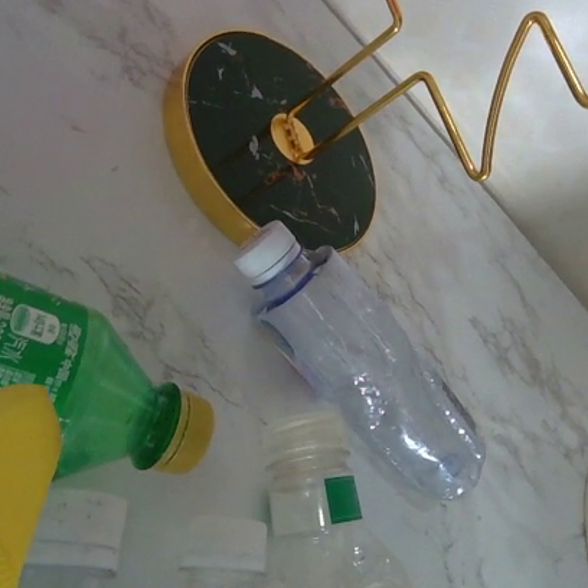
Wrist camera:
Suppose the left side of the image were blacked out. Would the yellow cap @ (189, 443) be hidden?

Yes

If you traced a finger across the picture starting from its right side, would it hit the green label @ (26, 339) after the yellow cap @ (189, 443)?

Yes

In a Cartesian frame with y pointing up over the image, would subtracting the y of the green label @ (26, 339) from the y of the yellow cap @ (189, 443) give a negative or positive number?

Negative

